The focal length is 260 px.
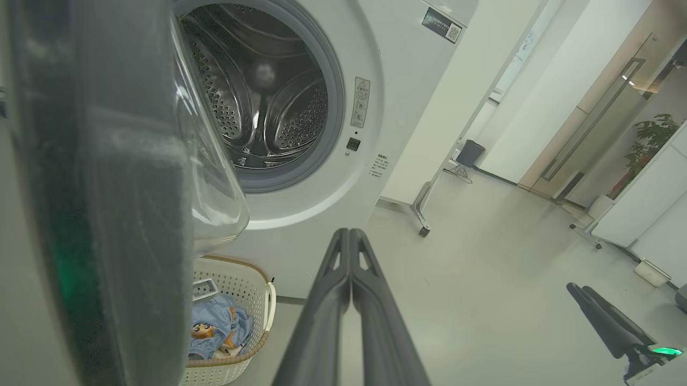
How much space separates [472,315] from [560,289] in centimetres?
88.3

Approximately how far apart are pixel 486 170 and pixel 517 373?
2.891 metres

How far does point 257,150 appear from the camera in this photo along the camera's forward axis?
511mm

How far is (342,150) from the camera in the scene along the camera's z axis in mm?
498

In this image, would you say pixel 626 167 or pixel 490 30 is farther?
pixel 626 167

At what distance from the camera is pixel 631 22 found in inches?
96.50

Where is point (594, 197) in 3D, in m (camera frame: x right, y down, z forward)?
(3.453, 0.146, 3.534)

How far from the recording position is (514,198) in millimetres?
2832

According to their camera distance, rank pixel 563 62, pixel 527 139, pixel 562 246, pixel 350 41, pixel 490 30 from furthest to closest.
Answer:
pixel 527 139 > pixel 563 62 > pixel 562 246 > pixel 490 30 > pixel 350 41

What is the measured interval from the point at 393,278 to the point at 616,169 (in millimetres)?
4238

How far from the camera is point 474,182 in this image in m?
2.748

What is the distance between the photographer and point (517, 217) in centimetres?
226.9

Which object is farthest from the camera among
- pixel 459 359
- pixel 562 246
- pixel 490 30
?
pixel 562 246

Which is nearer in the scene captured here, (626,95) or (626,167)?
(626,95)

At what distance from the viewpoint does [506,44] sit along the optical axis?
103.2cm

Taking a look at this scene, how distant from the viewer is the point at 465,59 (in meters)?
1.038

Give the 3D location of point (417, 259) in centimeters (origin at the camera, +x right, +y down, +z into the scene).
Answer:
(31.5, 30.6, 112.2)

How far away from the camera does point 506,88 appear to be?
307.0 centimetres

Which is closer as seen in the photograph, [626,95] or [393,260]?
[393,260]

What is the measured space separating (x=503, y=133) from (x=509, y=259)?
2065mm

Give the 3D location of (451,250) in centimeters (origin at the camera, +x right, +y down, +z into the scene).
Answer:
(53.1, 31.4, 130.6)

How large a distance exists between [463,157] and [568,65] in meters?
1.378

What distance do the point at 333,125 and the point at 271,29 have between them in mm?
173
